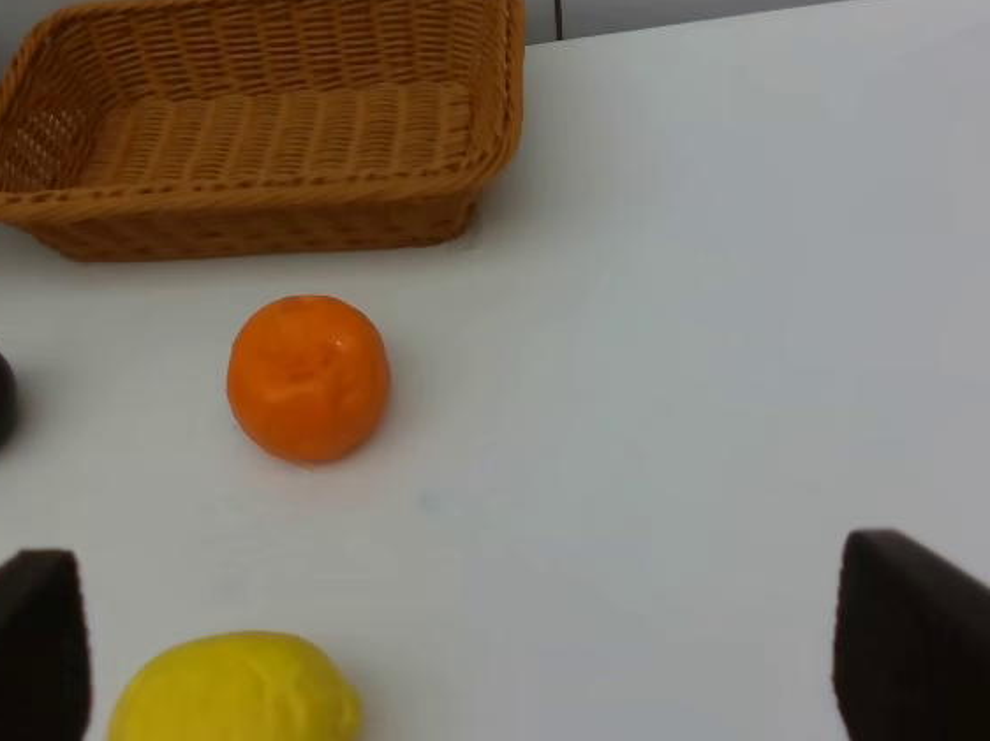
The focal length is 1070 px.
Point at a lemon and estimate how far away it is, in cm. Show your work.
Pixel: (236, 694)
Edge pixels: (127, 686), (351, 686)
Span in pixels = 351 - 127 = 224 px
Physical span ≈ 7.4 cm
Distance = focal length × physical span / span in pixels = 1070 × 7.4 / 224 = 35.3 cm
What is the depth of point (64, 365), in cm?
53.3
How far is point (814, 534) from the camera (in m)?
0.422
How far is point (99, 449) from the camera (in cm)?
49.3
